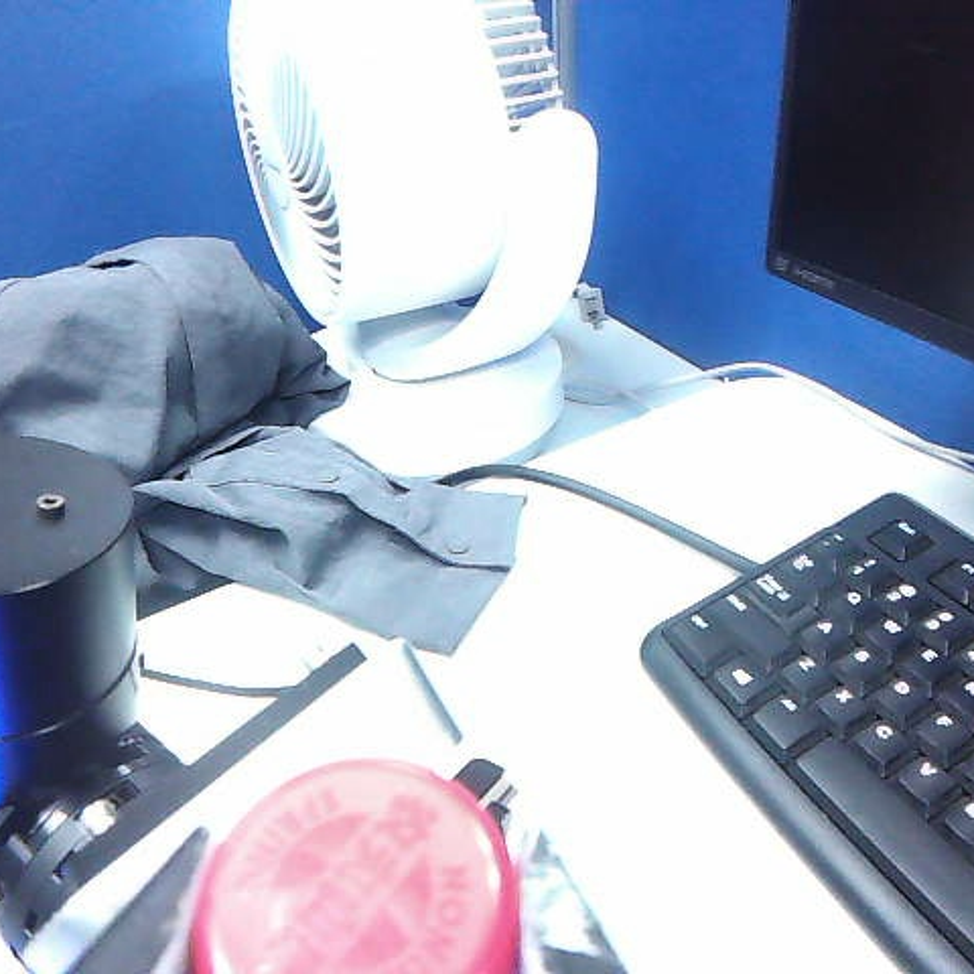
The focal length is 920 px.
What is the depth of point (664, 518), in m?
0.470
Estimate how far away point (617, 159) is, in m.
0.705
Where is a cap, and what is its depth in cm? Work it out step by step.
Pixel: (354, 869)
Endpoints: (201, 866), (516, 866)
Apparent size = 516 - 201 = 315 px
Real size ~ 2.9 cm
Distance from the camera = focal length * real size / apparent size = 920 * 2.9 / 315 = 8.5 cm
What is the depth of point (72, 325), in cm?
45.0
